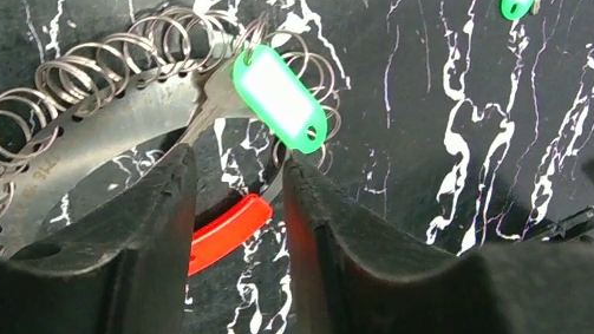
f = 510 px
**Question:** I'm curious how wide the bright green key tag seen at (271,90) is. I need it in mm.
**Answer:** 21 mm.

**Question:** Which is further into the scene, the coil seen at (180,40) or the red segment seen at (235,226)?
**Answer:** The red segment.

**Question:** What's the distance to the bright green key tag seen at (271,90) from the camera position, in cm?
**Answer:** 18.5 cm.

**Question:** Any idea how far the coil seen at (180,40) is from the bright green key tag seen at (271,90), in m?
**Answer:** 0.038 m.

